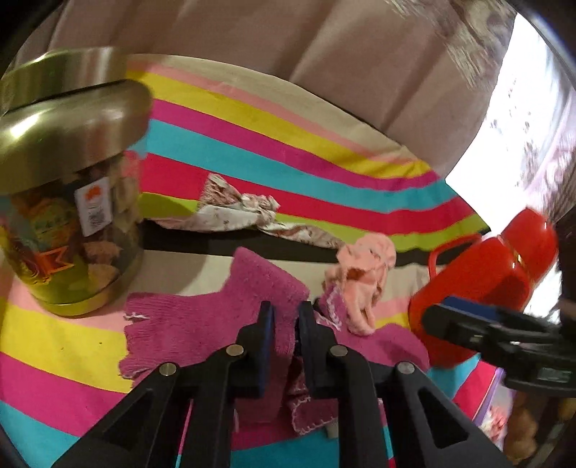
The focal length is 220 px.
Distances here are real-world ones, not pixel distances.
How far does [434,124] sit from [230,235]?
577 millimetres

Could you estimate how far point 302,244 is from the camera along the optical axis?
0.863 ft

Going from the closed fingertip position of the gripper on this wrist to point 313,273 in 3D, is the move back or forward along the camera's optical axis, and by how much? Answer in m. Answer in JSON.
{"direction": "forward", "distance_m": 0.109}

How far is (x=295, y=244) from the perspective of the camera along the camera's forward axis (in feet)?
0.848

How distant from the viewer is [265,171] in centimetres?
34.2

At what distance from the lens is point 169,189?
0.785 feet

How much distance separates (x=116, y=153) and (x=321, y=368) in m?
0.130

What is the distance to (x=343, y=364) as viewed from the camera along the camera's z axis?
0.068 meters

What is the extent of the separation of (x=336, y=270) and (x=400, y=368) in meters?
0.133

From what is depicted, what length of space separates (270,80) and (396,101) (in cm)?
31.4

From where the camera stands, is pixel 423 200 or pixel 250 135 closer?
pixel 250 135

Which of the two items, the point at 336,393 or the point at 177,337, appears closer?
the point at 336,393

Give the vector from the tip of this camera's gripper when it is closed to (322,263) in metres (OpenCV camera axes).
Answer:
(0.044, -0.015, 0.125)

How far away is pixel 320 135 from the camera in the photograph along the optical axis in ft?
1.312

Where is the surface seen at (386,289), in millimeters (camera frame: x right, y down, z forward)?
(137, 58, 274)

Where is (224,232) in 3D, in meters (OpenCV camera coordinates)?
(-0.063, -0.014, 0.225)

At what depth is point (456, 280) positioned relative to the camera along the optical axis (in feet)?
0.648

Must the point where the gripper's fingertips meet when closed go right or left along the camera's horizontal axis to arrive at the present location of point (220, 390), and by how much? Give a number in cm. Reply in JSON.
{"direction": "left", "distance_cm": 1.9}

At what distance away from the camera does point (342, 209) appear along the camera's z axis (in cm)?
39.1

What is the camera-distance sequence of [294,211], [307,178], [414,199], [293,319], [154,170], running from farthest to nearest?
[414,199] > [307,178] > [294,211] > [154,170] > [293,319]

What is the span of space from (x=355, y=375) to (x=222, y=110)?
0.382 metres

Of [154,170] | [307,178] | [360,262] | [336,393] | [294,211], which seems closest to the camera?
[336,393]

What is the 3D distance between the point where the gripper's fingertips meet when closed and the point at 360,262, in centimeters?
9.0

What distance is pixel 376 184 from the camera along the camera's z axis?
0.476 metres

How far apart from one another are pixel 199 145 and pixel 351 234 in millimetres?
272

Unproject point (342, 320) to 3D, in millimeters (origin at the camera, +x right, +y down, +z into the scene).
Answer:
(46, 59, 166)

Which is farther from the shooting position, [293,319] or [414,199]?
[414,199]
